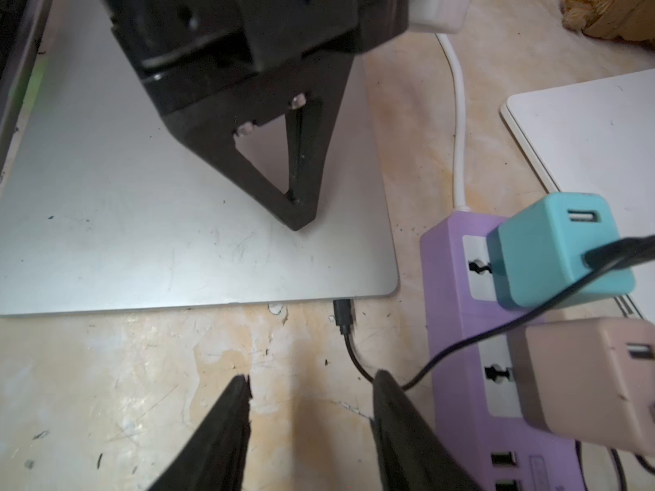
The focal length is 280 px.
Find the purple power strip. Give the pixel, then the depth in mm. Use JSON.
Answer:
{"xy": [460, 332], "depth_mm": 148}

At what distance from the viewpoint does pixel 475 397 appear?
0.445 feet

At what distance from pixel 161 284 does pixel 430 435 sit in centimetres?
13.2

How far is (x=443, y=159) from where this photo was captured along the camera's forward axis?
0.719 feet

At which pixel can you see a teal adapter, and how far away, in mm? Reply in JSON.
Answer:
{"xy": [549, 251], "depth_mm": 124}

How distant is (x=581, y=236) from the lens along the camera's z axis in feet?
0.39

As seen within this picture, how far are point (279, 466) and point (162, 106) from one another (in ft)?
0.49

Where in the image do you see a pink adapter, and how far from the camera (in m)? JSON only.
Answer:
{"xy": [592, 383], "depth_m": 0.113}

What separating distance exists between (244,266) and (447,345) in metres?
0.12

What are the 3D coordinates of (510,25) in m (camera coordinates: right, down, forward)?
(0.191, -0.216, 0.301)

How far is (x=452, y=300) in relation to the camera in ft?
0.51

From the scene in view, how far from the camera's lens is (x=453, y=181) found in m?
0.21

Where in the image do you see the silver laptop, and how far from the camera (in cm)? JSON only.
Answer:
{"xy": [167, 233], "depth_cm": 14.6}

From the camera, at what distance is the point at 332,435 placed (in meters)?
0.14

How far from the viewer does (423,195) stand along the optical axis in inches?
8.02

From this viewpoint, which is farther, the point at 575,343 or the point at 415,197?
the point at 415,197

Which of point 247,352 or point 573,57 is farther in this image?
point 573,57

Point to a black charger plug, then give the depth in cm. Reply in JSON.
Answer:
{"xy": [343, 314], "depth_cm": 15.7}

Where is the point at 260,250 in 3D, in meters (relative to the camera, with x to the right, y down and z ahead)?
(-0.038, 0.003, 0.153)

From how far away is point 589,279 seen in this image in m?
0.10

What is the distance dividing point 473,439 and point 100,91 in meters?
0.28
